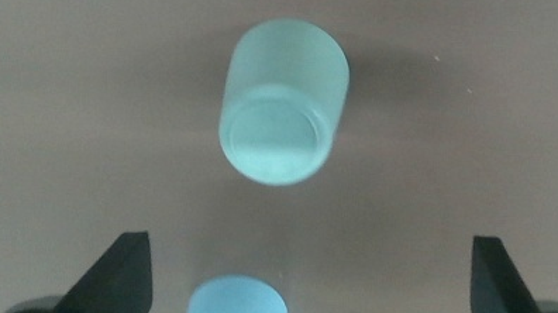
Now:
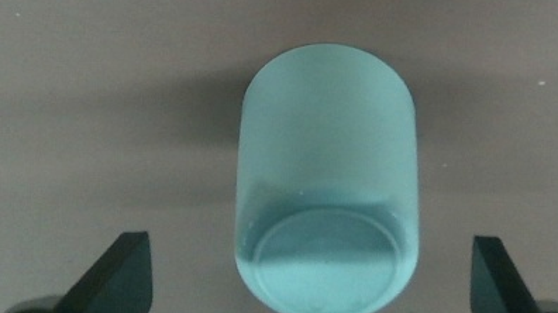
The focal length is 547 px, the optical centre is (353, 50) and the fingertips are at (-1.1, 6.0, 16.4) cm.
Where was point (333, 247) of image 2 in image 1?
[279, 130]
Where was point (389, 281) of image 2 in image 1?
[311, 157]
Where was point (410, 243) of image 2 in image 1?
[326, 134]
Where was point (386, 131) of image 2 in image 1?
[324, 72]
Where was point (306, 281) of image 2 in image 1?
[261, 152]
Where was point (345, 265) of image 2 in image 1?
[286, 144]
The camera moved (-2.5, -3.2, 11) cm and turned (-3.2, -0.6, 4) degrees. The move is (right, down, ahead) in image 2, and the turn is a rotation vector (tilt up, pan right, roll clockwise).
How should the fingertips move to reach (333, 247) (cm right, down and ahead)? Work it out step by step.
Same point in image 1: (279, 130)
Lens distortion: small
Without the rotation = (279, 130) rotated by (3.2, 0.6, -4) degrees = (290, 104)
Parallax in y = 104 - 247 = -143 px
Pixels from centre = 104 - 50 = 54 px
Depth = (focal length * move down - pixels from centre * move ahead) / parallax = (547 * (-3.2) - 54 * 11) / (-143) = (-1750.4 - 594) / (-143) = -2344.4 / (-143) = 16.4 cm
Right of the camera = (x - centre x) * depth / focal length = (333 - 353) * 16.4 / 547 = -0.6 cm
Down from the camera = (y - centre y) * depth / focal length = (247 - 50) * 16.4 / 547 = 5.9 cm
From the fingertips = (right, down, depth) - fingertips = (-0.6, 5.9, 16.4) - (-1.1, 6.0, 16.4) = (0.5, -0.1, 0.0) cm
Would the fingertips close on that exact spot? yes
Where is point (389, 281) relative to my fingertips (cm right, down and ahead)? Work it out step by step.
Same point in image 1: (311, 157)
Lens distortion: small
Without the rotation = (311, 157) rotated by (3.2, 0.6, -4) degrees = (324, 128)
Parallax in y = 128 - 281 = -153 px
Pixels from centre = 128 - 50 = 78 px
Depth = (focal length * move down - pixels from centre * move ahead) / parallax = (547 * (-3.2) - 78 * 11) / (-153) = (-1750.4 - 858) / (-153) = -2608.4 / (-153) = 17.0 cm
Right of the camera = (x - centre x) * depth / focal length = (389 - 353) * 17.0 / 547 = 1.1 cm
Down from the camera = (y - centre y) * depth / focal length = (281 - 50) * 17.0 / 547 = 7.2 cm
From the fingertips = (right, down, depth) - fingertips = (1.1, 7.2, 17.0) - (-1.1, 6.0, 16.4) = (2.2, 1.2, 0.6) cm
Would the fingertips close on that exact spot? maybe
